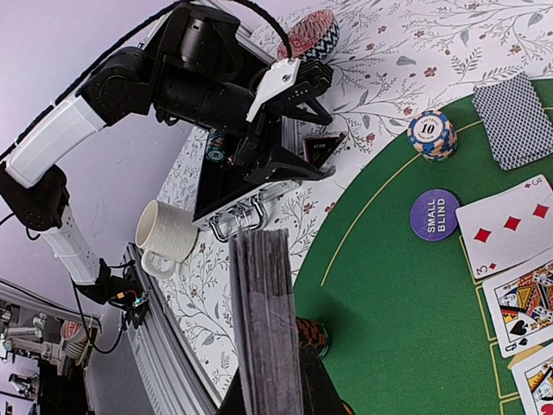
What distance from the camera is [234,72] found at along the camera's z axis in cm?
28.6

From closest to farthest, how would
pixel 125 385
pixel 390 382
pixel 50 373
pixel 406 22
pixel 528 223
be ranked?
pixel 528 223 → pixel 390 382 → pixel 406 22 → pixel 125 385 → pixel 50 373

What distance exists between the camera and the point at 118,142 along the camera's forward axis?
709 mm

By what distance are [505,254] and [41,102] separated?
2.986ft

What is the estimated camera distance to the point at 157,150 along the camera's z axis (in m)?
0.781

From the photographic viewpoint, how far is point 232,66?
0.279 metres

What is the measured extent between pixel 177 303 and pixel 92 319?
0.549m

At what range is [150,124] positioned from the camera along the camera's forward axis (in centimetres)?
74.6

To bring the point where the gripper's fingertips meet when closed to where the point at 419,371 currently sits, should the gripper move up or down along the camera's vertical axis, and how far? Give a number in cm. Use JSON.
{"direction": "down", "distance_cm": 7.7}

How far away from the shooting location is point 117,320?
0.672 m

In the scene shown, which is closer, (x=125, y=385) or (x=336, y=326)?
(x=336, y=326)

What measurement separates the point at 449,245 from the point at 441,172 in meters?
0.069

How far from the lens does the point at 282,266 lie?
0.206 ft

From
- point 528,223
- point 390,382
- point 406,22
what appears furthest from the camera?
point 406,22

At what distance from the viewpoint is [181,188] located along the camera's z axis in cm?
65.1

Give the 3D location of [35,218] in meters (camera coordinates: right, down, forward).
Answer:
(-0.360, 0.019, 0.336)

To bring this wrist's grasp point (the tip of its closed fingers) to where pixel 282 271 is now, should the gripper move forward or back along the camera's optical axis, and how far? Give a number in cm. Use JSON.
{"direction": "back", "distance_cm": 3.1}

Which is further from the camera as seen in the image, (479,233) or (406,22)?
(406,22)

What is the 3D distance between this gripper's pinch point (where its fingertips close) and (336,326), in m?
0.182

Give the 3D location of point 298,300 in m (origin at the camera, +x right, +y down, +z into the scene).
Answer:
(0.022, 0.100, 0.300)

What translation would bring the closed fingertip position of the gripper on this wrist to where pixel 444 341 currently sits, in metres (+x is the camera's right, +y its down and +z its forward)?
(0.126, 0.052, 0.091)

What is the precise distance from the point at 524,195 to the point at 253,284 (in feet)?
0.746

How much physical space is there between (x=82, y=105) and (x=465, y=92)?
15.77 inches

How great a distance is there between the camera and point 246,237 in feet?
0.203

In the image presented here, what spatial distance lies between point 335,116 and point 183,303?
1.237 feet

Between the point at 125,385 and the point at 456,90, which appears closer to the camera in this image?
the point at 456,90

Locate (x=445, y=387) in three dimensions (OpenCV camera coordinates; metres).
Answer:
(0.126, 0.136, 0.167)
